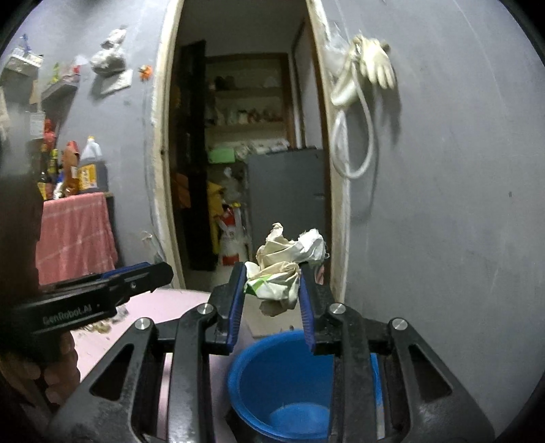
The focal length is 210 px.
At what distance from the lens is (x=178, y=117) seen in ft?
4.47

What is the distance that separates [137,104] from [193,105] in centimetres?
93.6

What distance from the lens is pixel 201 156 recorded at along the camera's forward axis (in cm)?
156.4

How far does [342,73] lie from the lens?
0.59 metres

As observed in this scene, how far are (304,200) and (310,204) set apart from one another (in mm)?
48

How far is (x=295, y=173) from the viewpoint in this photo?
3.716 feet

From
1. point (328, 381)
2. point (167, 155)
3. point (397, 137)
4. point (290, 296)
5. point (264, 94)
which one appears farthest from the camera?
point (264, 94)

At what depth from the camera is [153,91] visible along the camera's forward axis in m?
0.65

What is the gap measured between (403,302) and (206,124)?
2.08m

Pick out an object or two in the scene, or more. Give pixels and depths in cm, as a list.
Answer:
- dark cabinet (286, 201): 114.9 cm
- blue bucket (289, 381): 39.4 cm
- doorway (245, 136): 195.3 cm

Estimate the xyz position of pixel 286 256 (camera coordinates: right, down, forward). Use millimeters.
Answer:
(10, 22, 111)

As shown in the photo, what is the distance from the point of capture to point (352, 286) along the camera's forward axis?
0.86 m

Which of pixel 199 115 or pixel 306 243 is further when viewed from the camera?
pixel 199 115

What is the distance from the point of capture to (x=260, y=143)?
1.98 m

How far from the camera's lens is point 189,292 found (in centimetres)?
40.3

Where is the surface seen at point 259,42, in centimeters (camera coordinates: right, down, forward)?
(-9.9, -178.3, 160.0)

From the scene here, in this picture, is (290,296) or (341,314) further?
(290,296)

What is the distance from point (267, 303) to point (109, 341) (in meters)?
0.32
